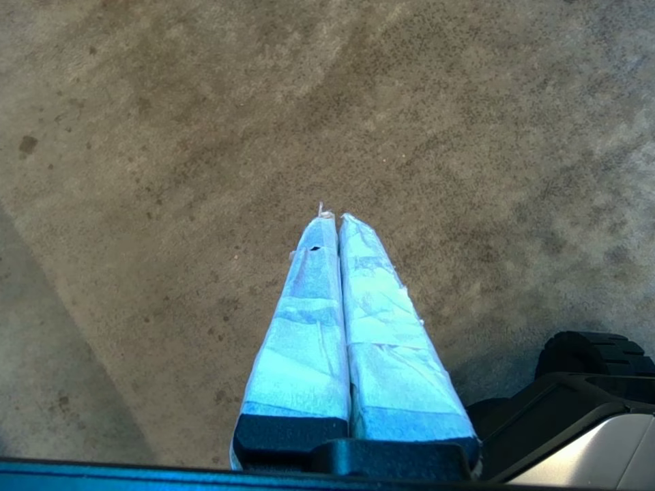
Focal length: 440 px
Give the depth of pixel (651, 239) relative to the camera.
577 mm
Estimate, in the real 3D scene, the distance from pixel (400, 140) to pixel (146, 402).
462 mm
Can you measure pixel (9, 428) to pixel (651, 239)?
857 mm
